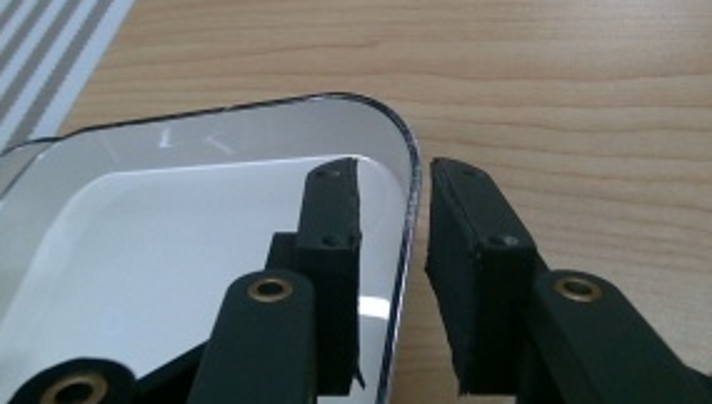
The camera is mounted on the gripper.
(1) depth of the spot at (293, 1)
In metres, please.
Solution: 0.241
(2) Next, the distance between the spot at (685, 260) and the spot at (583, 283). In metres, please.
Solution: 0.092
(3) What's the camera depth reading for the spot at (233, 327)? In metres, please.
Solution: 0.064
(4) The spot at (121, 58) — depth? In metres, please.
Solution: 0.251
